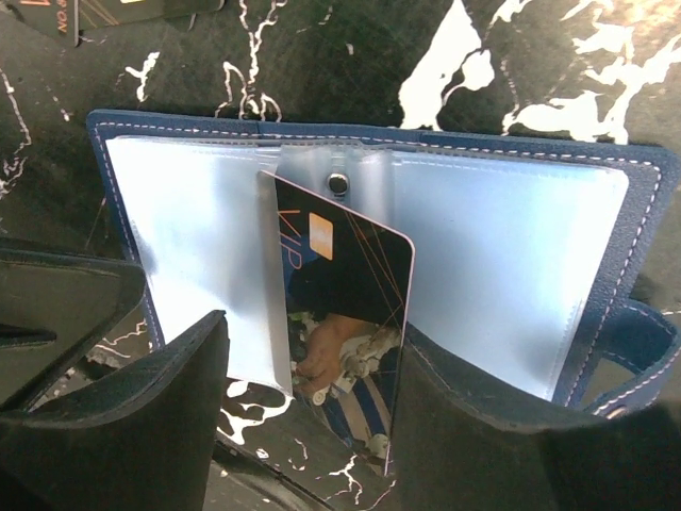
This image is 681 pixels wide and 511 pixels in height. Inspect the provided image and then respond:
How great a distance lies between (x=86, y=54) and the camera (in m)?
0.13

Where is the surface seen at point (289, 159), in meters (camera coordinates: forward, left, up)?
(0.129, 0.014, 0.027)

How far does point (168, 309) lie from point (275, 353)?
4.4 centimetres

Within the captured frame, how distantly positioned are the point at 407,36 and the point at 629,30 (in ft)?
0.15

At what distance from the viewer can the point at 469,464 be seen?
0.223ft

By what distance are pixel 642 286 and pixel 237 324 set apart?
0.12m

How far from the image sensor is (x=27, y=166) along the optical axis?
0.527 ft

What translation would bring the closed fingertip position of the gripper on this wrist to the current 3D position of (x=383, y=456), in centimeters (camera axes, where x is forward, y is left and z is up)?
(0.9, -2.7, -4.8)

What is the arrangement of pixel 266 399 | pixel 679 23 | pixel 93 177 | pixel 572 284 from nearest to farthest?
1. pixel 679 23
2. pixel 572 284
3. pixel 93 177
4. pixel 266 399

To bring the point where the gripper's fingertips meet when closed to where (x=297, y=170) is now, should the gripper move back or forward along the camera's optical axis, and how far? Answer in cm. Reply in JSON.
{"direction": "back", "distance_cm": 1.9}

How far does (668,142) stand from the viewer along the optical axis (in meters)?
0.11

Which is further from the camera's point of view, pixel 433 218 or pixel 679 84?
pixel 433 218

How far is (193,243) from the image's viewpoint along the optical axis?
15.1cm

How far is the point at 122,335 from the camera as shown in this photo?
0.20m

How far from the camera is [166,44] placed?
4.93 inches

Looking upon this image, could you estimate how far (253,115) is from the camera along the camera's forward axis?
13.0cm

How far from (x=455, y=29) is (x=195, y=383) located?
10.1cm

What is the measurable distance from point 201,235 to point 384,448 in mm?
93

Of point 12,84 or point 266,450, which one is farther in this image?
point 266,450

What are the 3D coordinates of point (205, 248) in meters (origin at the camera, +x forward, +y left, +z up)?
(0.150, 0.045, 0.002)

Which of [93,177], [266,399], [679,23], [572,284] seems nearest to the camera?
[679,23]

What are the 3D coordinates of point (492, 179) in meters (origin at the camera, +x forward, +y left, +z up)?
(0.121, -0.038, 0.019)

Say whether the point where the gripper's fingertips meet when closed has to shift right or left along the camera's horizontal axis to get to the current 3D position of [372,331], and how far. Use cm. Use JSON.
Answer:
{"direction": "right", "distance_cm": 2.2}

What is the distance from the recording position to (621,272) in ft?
0.41

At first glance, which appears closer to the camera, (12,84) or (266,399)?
(12,84)

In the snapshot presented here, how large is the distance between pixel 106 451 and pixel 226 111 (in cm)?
9.9

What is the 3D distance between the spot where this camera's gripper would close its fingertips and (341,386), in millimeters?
25
